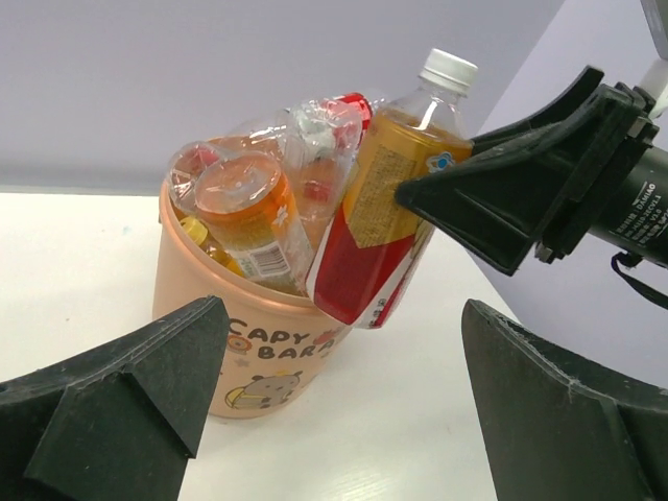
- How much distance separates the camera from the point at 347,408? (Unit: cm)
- Roughly 58.3 cm.
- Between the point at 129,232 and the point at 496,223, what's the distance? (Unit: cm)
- Roughly 57.4 cm.
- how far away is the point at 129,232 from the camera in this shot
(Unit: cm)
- Roughly 66.5 cm.
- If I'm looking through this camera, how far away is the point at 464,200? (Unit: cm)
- Roughly 23.9 cm.
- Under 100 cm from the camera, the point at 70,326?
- Yep.
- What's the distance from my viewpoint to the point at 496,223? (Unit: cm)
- Roughly 23.4 cm.
